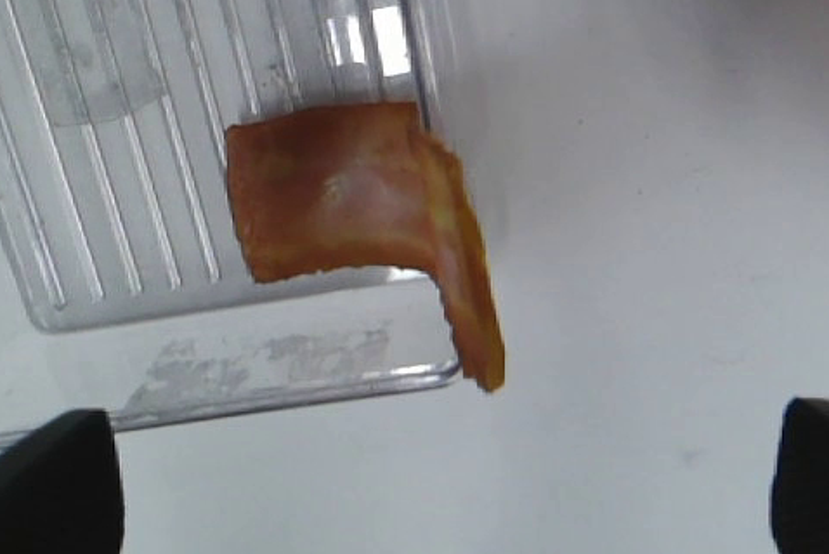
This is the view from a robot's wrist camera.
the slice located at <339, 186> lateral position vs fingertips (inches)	left: 1.0
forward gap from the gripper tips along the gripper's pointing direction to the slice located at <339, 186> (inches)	4.2
